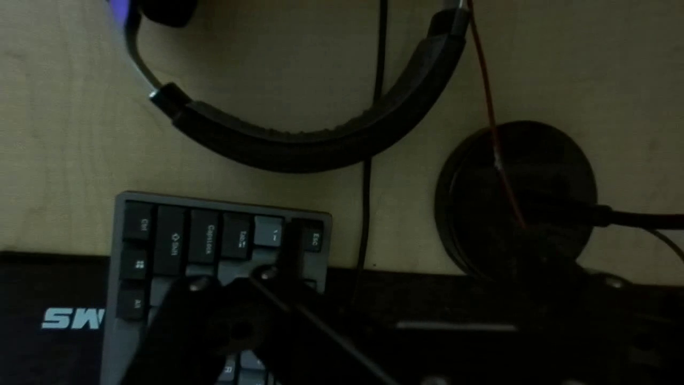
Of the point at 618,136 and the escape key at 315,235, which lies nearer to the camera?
The escape key at 315,235.

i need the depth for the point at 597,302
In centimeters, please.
10.0 cm.

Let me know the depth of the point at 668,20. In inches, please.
12.1 in.

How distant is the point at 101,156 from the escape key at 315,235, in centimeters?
14.3 cm.

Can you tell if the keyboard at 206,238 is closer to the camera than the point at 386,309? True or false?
True.

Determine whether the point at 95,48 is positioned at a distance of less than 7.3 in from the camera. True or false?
False.

